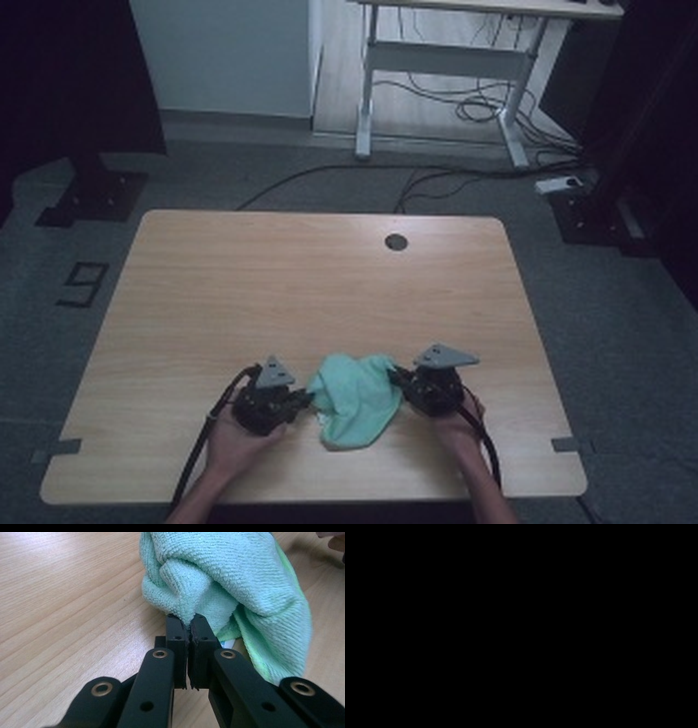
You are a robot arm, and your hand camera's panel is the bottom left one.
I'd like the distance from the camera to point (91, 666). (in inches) 4.5 inches
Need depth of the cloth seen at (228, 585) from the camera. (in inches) 3.9 inches
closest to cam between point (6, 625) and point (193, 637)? point (193, 637)
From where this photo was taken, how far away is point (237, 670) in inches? 2.6 inches
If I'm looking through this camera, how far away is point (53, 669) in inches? 4.3 inches
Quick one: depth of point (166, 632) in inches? 3.4 inches
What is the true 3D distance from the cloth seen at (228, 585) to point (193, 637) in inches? 1.4 inches
